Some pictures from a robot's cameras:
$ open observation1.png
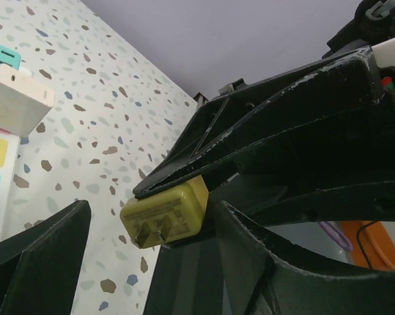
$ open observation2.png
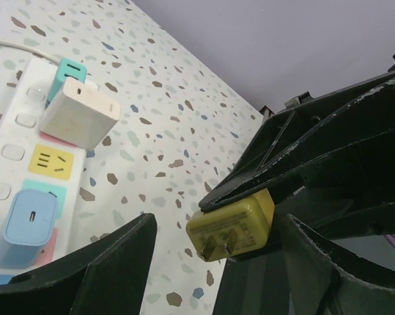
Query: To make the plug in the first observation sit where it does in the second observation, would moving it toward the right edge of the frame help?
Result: yes
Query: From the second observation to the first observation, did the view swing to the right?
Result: yes
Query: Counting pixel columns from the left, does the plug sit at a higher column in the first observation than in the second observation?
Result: no
